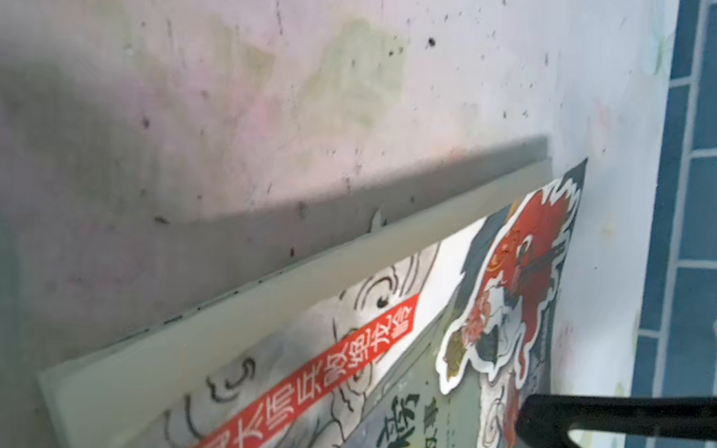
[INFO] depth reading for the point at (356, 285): 13.7 cm
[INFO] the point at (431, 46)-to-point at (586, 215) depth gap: 13.4 cm
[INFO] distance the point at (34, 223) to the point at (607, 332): 37.1 cm
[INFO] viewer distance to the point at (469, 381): 19.2 cm
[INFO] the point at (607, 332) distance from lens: 35.5 cm
